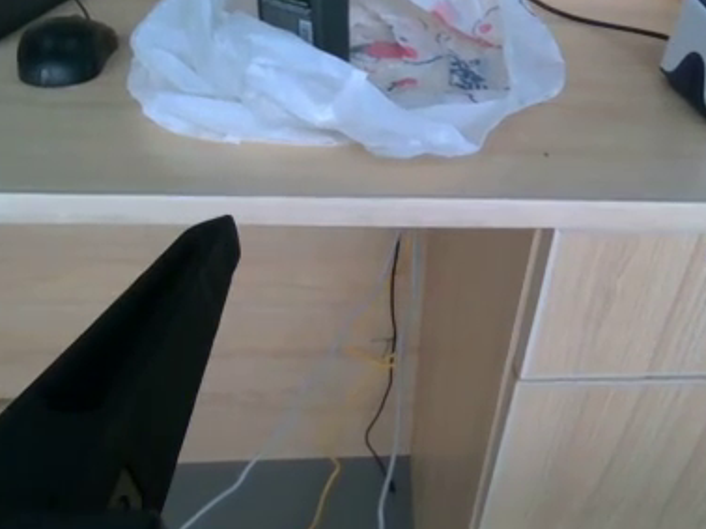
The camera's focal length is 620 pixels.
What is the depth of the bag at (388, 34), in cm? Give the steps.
Physical size ≈ 30.0 cm
Edges: (133, 34), (550, 34)
Size in pixels = 550 - 133 = 417 px
Distance = focal length * physical size / size in pixels = 620 * 30.0 / 417 = 44.6 cm
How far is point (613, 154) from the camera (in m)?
0.396
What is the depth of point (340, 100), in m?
0.315
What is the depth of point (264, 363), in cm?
106.5
